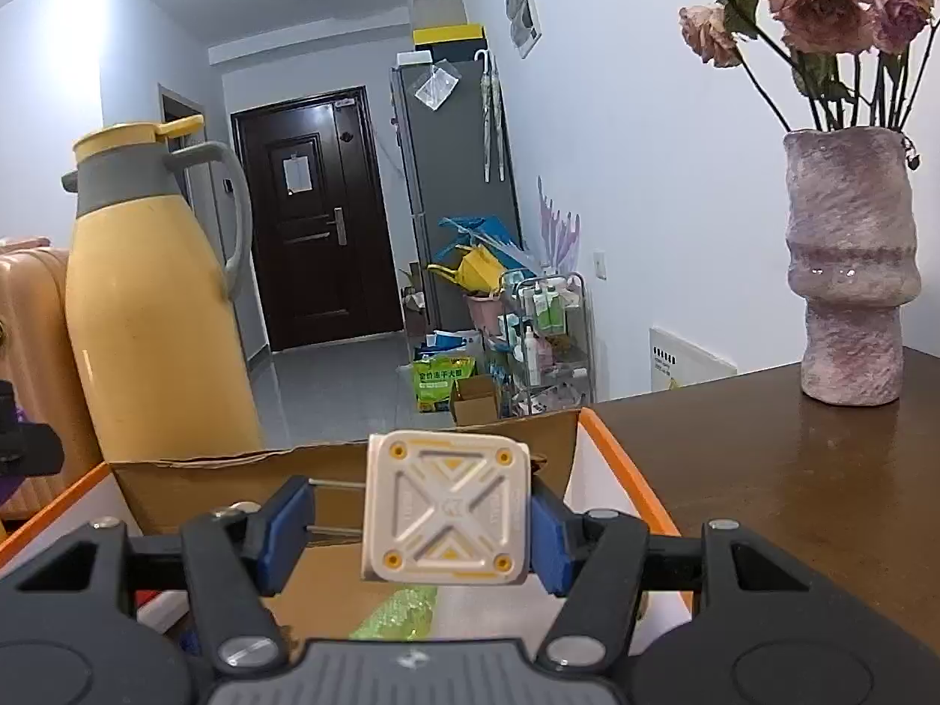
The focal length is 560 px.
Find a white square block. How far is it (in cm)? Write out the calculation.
Position in the image: (446, 508)
Opposite edges: (444, 584), (450, 432)
Span in the image = √((450 - 444)² + (584 - 432)²) = 152 px
True span ≈ 3.6 cm
Distance = focal length · true span / span in the image = 560 · 3.6 / 152 = 13.3 cm
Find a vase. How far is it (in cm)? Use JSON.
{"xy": [851, 266], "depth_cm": 35.1}
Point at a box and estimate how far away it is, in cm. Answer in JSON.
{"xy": [622, 467], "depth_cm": 24.5}
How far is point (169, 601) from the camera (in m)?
0.234
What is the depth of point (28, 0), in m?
2.065
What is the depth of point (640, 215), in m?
1.371
